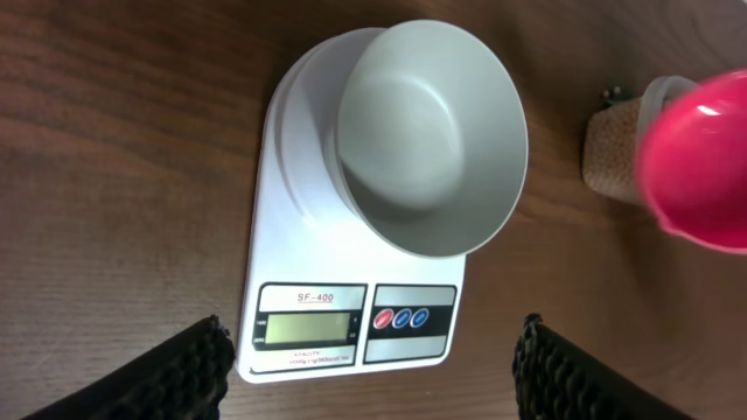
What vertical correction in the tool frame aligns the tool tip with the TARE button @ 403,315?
down: 10.6 centimeters

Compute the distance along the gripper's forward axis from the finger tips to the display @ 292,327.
10.0 centimeters

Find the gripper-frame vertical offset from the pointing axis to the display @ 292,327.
down: 8.8 centimeters

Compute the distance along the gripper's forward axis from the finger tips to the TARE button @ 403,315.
13.1 centimeters

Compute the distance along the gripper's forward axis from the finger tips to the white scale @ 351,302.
11.9 centimeters

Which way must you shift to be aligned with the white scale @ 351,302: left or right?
left

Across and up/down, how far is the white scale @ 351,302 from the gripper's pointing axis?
left: 1.5 centimeters, down: 8.6 centimeters

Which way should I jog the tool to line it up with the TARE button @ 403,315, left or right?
right

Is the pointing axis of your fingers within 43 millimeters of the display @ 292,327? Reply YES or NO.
NO

